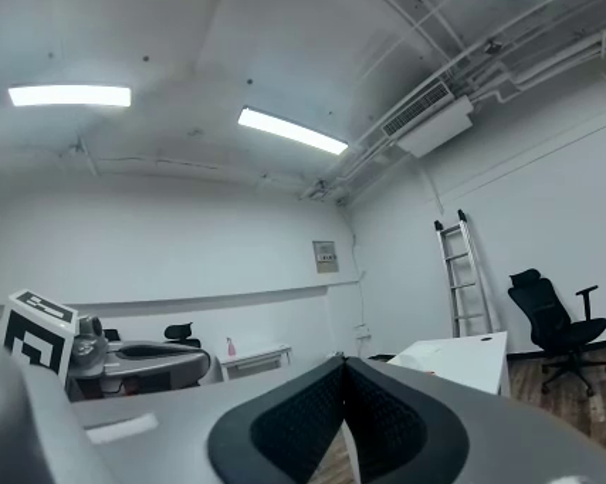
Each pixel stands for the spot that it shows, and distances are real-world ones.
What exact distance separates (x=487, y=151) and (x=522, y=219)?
0.850 meters

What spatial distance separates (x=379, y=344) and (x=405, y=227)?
1838 mm

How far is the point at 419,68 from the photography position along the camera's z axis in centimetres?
169.9

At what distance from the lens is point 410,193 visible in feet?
8.528

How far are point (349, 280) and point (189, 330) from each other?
232.4 cm

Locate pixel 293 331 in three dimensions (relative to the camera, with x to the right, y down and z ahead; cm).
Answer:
(-16.0, 116.2, 270.4)

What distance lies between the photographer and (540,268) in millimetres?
1222

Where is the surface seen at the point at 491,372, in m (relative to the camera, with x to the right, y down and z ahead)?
(0.612, 0.442, 0.463)

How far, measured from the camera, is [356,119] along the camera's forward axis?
2.428 m

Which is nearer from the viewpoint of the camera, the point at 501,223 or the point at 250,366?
the point at 501,223

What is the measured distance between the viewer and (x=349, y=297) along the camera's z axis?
3226mm

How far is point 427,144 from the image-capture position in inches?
82.14

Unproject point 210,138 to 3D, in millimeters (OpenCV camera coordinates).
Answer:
(-1103, -1194, 2400)

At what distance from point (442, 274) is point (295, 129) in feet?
7.325

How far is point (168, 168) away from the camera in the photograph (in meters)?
2.500

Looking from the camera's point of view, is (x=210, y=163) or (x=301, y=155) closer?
(x=210, y=163)

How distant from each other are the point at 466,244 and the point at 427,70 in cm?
193.2

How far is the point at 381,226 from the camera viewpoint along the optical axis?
305.3 cm

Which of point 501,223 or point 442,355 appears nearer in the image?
point 442,355

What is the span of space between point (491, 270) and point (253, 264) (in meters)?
2.774

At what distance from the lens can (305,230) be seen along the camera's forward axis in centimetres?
324.5

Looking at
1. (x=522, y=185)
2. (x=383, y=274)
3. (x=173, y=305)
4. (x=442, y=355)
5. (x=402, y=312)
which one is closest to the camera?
(x=442, y=355)

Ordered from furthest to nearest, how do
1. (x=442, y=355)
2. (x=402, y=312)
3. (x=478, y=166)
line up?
(x=402, y=312), (x=478, y=166), (x=442, y=355)
